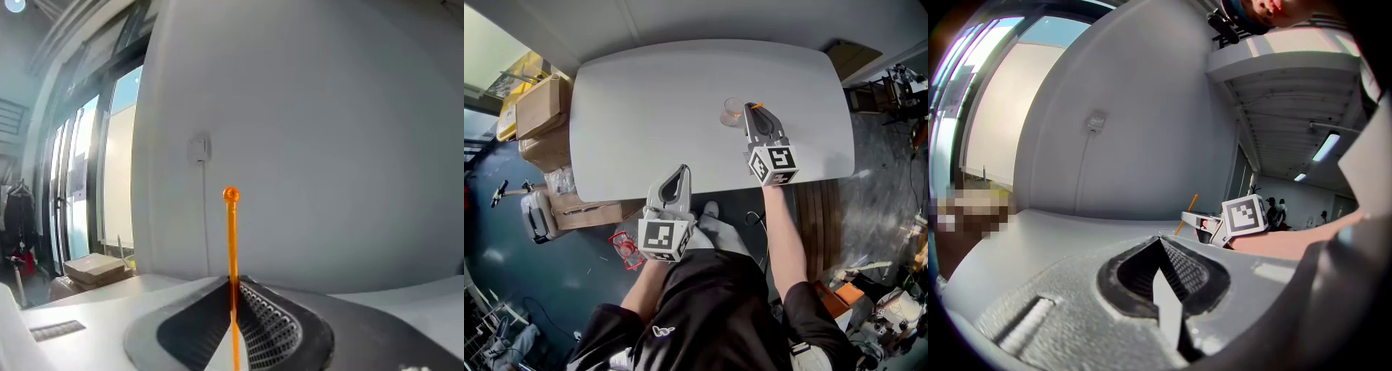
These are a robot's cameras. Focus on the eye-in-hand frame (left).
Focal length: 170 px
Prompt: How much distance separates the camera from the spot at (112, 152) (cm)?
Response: around 130.2cm

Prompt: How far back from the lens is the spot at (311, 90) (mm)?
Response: around 544mm

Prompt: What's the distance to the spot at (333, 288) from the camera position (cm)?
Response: around 44.5cm

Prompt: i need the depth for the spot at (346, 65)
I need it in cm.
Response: around 50.8cm

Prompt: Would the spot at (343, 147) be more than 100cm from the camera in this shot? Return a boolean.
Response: false

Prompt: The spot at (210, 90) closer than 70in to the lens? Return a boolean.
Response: true

